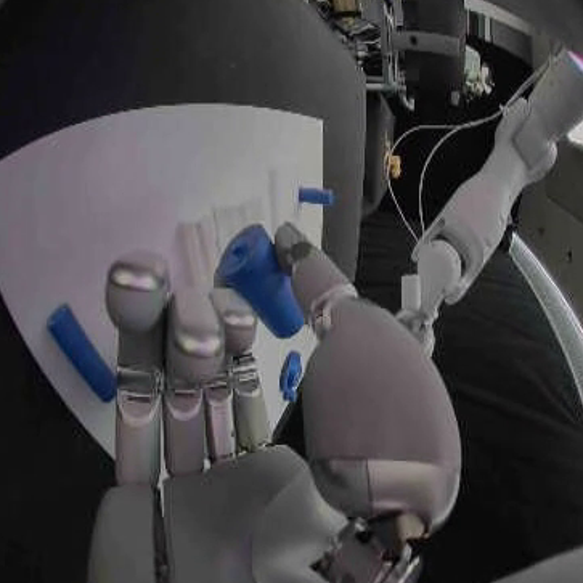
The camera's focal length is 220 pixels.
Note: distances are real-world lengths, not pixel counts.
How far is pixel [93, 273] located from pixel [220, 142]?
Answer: 122 mm
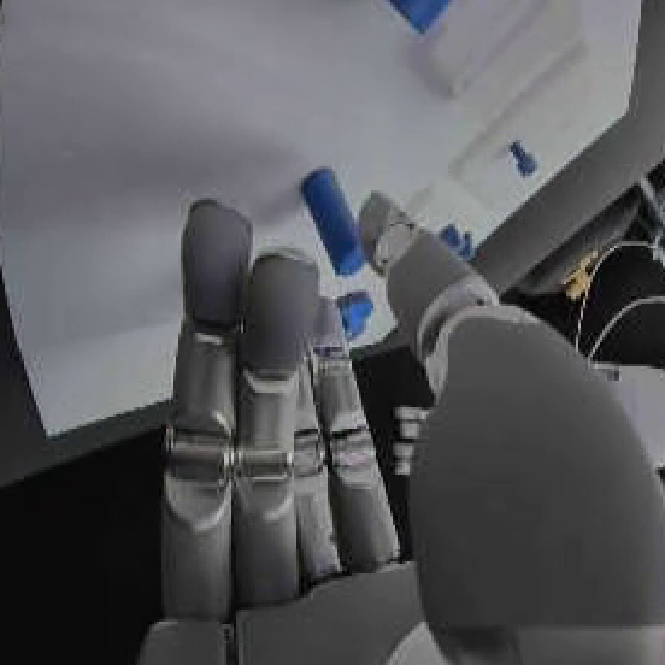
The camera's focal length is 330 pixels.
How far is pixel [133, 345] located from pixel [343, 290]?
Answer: 163 mm
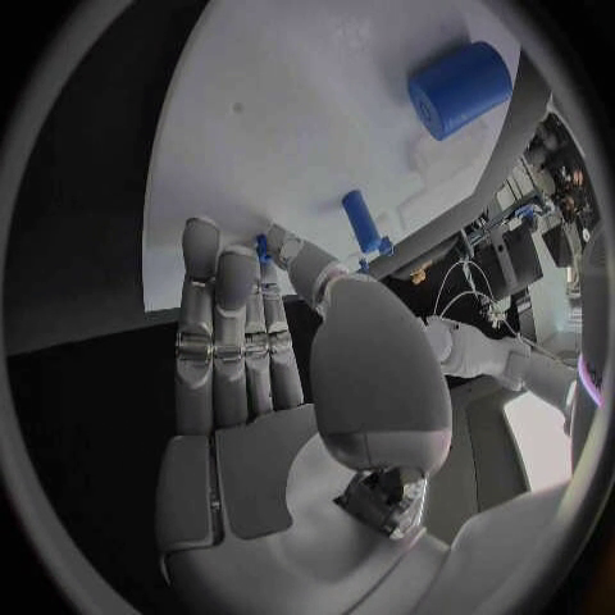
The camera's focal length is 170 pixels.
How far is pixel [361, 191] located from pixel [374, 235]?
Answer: 44 mm
